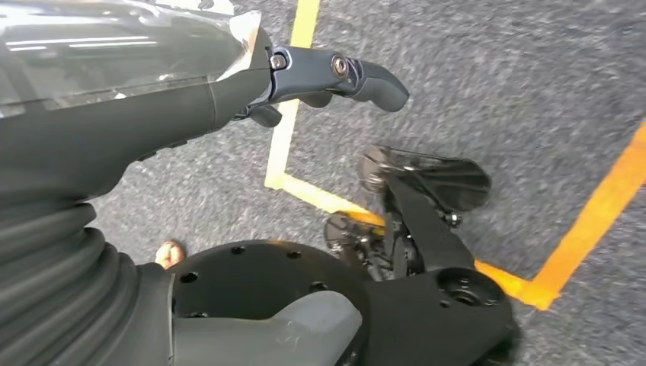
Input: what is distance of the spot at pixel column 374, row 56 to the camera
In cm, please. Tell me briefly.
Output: Maybe 59 cm.
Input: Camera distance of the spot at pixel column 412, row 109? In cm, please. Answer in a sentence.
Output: That's 59 cm.
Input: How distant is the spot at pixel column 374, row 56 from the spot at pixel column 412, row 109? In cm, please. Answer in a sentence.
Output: The distance is about 12 cm.
